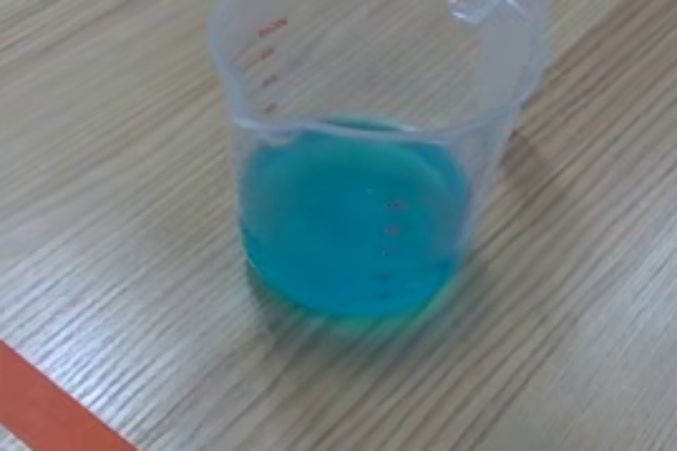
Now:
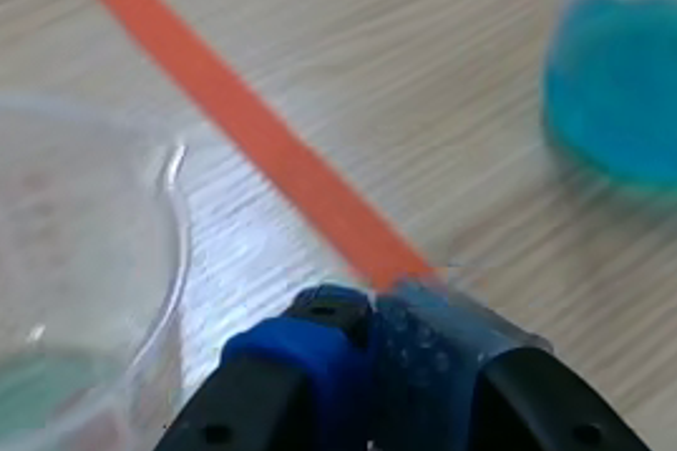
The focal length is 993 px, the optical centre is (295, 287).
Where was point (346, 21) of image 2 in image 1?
[35, 193]
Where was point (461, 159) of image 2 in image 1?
[166, 323]
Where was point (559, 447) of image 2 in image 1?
on the gripper
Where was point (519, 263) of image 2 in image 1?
[236, 426]
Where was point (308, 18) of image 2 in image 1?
out of view
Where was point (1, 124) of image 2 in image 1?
out of view
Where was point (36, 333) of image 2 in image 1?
out of view
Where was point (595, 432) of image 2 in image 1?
on the gripper
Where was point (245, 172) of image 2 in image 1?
out of view
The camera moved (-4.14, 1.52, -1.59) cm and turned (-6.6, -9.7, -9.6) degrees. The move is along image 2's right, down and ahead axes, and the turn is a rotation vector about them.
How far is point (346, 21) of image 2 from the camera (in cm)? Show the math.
Match in image 1: (35, 193)
Lens distortion: small
With the camera's turn undone = (35, 193) rotated by (6.6, 9.7, 9.6) degrees = (233, 52)
Disparity in x = 233 − 346 = -113 px
Pixels from centre = 233 − 295 = -62 px
Depth = (focal length × move right − pixels from centre × move ahead) / disparity = (993 × (-4.14) − (-62) × (-1.59)) / (-113) = (-4111.02 − 98.58) / (-113) = -4209.6 / (-113) = 37.3 cm
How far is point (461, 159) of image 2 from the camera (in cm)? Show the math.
Match in image 1: (166, 323)
Lens distortion: small
With the camera's turn undone = (166, 323) rotated by (6.6, 9.7, 9.6) degrees = (340, 201)
Disparity in x = 340 − 461 = -121 px
Pixels from centre = 340 − 295 = 45 px
Depth = (focal length × move right − pixels from centre × move ahead) / disparity = (993 × (-4.14) − 45 × (-1.59)) / (-121) = (-4111.02 − (-71.55)) / (-121) = -4039.47 / (-121) = 33.4 cm
